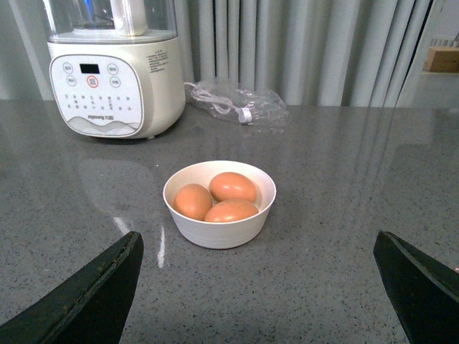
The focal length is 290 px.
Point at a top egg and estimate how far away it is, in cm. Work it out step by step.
Pixel: (228, 185)
Edges: (209, 187), (254, 187)
Size in pixels = 254 - 209 = 45 px
Real size: about 5.2 cm
Distance from the camera = focal length * real size / size in pixels = 290 * 5.2 / 45 = 33.5 cm
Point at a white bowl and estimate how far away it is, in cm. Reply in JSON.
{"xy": [206, 234], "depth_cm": 26.8}
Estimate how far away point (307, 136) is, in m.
0.544
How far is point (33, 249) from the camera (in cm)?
29.0
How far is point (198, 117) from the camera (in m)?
0.625
